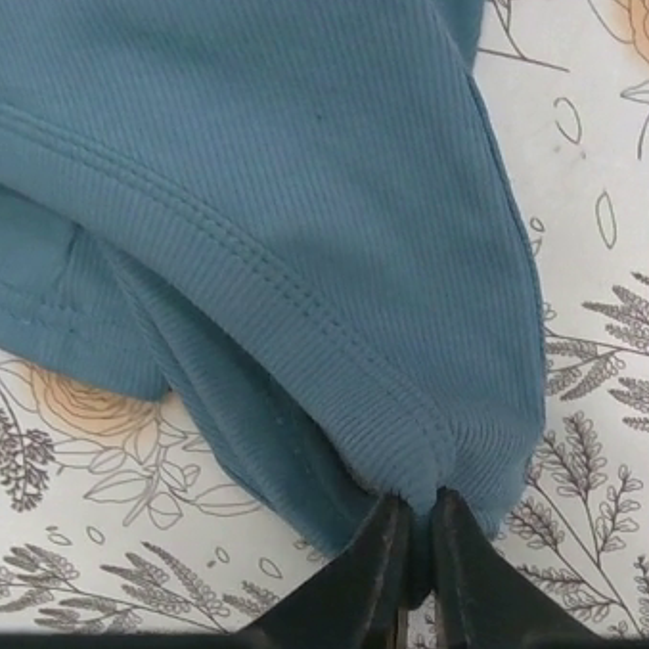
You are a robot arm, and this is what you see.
If the gripper were to line up with the fabric @ (201,173), would it shift left or right? -> left
What advance is still needed to bring the fingertips level with the fabric @ (201,173)? -> approximately 48 millimetres
